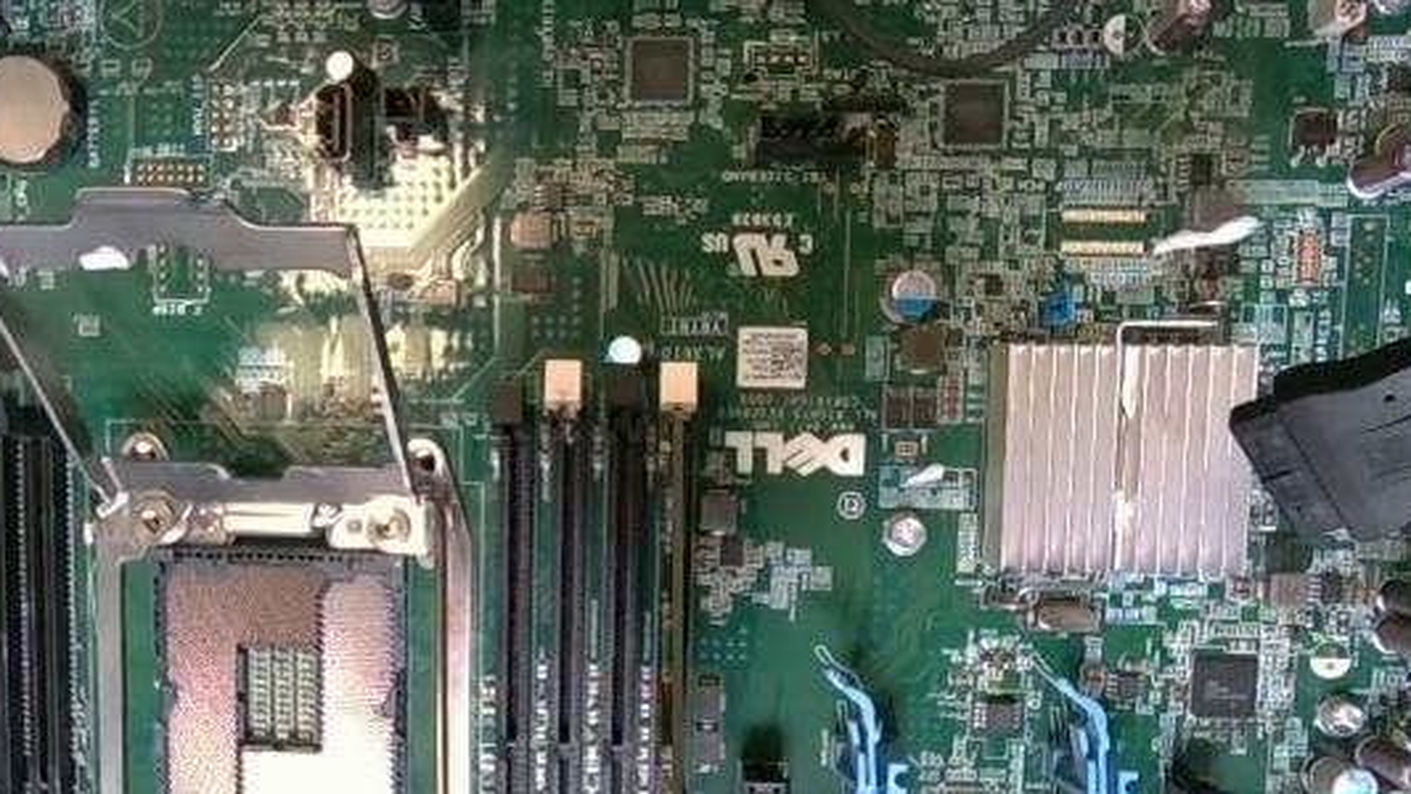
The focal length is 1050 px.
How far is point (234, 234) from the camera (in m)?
0.15
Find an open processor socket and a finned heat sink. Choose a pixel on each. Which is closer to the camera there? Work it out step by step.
Open processor socket: at (281, 662), depth ≈ 20.8 cm
Finned heat sink: at (1126, 459), depth ≈ 18.6 cm
Comparison: 18.6 < 20.8
Closer to the camera: finned heat sink
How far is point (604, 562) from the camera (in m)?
0.20
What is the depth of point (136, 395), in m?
0.21
